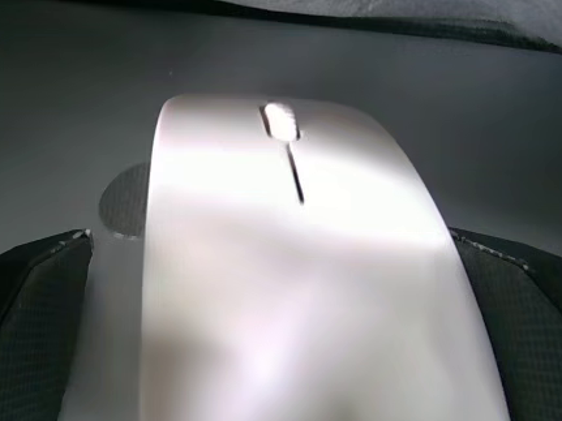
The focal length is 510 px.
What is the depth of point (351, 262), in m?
0.086
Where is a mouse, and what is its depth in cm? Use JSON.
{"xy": [320, 378], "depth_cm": 7.3}
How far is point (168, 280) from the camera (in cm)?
8.0
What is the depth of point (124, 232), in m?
0.118
